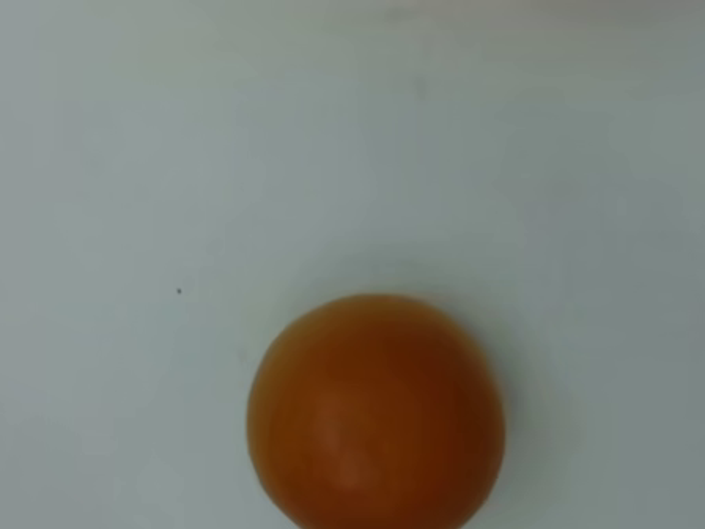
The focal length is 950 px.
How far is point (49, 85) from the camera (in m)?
0.261
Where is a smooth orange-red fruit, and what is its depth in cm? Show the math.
Position in the image: (376, 422)
Edge pixels: (247, 425), (504, 425)
Size in pixels = 504 - 247 = 257 px
Real size ≈ 6.6 cm
Distance from the camera = focal length * real size / size in pixels = 950 * 6.6 / 257 = 24.4 cm
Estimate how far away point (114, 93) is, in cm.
26.1
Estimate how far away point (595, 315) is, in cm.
26.7
